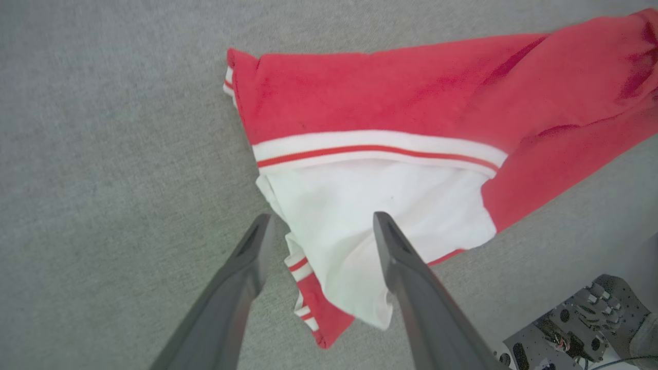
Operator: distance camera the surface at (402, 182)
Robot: 16.7cm, roughly.
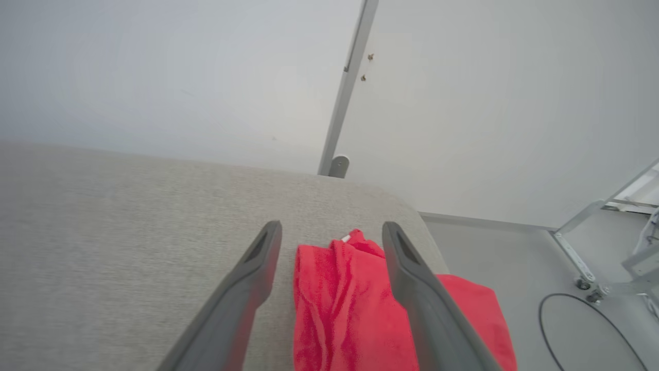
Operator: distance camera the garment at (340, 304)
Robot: 17.8cm, roughly.
